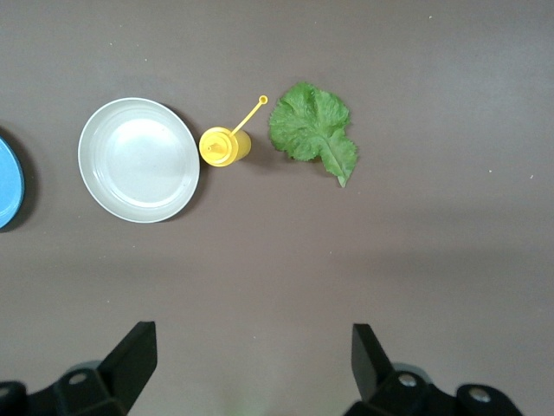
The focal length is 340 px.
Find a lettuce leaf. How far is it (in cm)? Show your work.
Pixel: (310, 117)
Opposite edges: (276, 105), (357, 151)
Span in pixels = √((357 - 276)² + (151 - 105)²) = 93 px
True span ≈ 14.4 cm
Depth = focal length × true span / span in pixels = 340 × 14.4 / 93 = 52.6 cm
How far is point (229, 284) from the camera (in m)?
0.593
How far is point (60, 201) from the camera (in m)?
0.581
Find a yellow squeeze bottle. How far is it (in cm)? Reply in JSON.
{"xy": [223, 146], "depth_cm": 39.1}
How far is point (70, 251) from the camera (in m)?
0.601
